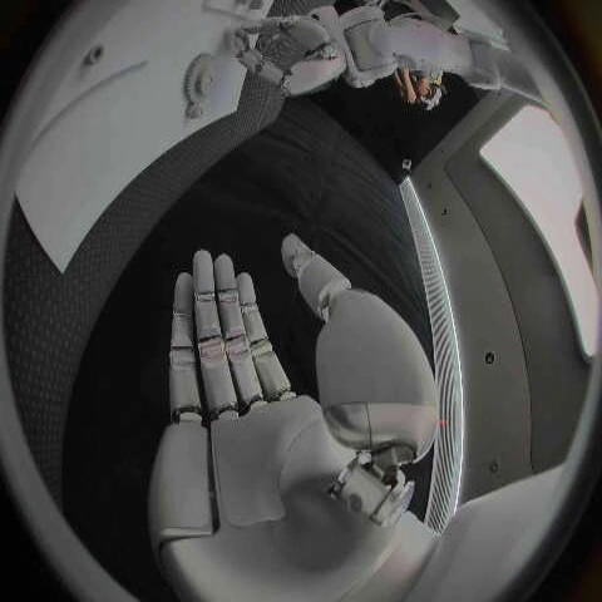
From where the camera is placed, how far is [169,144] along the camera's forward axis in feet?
0.522

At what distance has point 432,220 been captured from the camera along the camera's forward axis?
1769 mm

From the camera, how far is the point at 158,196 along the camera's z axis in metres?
0.194
